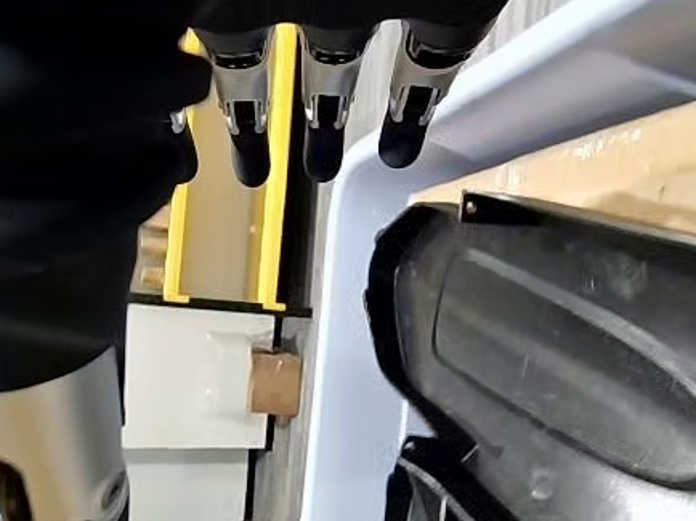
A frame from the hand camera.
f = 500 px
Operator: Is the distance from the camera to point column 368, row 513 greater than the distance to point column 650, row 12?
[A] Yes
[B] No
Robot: A
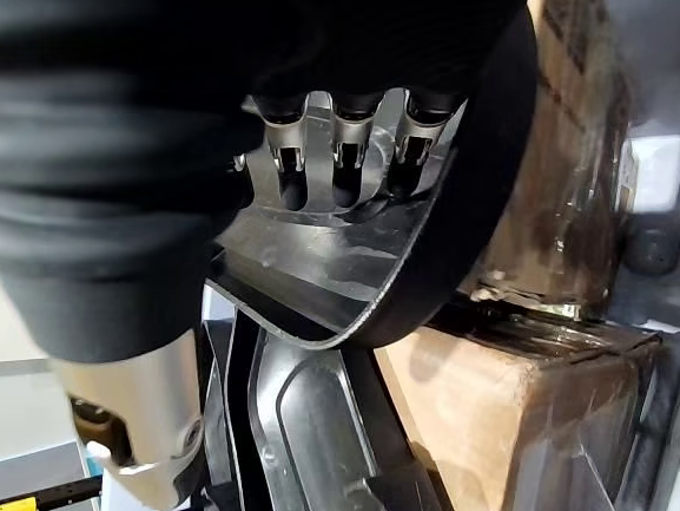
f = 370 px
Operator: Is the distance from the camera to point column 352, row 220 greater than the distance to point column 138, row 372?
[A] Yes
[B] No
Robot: A
